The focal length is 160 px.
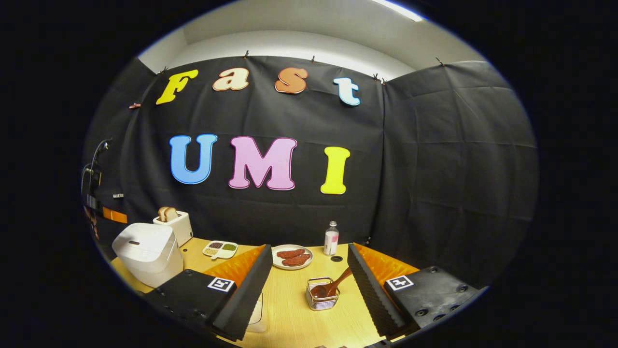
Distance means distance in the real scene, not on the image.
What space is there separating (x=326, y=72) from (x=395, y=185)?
1091mm

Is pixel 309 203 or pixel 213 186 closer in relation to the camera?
pixel 213 186

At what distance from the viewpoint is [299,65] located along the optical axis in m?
0.865

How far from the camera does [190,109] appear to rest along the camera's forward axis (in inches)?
24.39

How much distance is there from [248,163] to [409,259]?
1150 mm

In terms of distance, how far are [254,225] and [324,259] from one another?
17.06 inches

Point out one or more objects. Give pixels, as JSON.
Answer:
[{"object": "cooker", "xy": [147, 251]}, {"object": "holder", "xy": [322, 297]}]

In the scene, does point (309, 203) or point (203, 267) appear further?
point (309, 203)

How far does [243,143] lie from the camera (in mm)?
755

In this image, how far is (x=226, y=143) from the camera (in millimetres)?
735

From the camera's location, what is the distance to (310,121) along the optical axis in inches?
34.64

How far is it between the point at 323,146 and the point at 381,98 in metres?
0.814

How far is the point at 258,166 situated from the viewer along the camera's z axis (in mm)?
787

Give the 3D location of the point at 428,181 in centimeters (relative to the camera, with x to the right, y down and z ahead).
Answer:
(67.9, 2.6, 69.4)

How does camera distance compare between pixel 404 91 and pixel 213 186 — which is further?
pixel 404 91

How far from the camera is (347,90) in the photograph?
97.6 cm

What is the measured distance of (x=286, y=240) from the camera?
2.799 ft

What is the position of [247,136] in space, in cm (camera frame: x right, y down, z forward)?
(-34.2, -26.0, 77.2)
